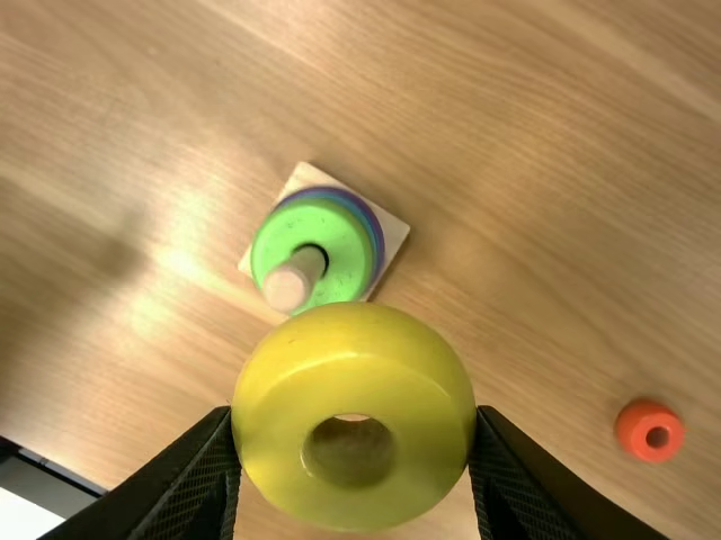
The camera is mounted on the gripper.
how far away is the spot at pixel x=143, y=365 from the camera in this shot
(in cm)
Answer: 31.5 centimeters, roughly.
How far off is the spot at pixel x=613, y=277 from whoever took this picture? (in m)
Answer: Roughly 0.312 meters.
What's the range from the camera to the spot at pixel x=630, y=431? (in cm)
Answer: Its depth is about 30.9 centimeters.
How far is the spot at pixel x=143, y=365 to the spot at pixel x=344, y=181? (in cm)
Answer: 19.6 centimeters
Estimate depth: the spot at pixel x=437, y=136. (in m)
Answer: I'd say 0.297 meters.
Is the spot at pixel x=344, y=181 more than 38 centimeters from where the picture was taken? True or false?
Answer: False
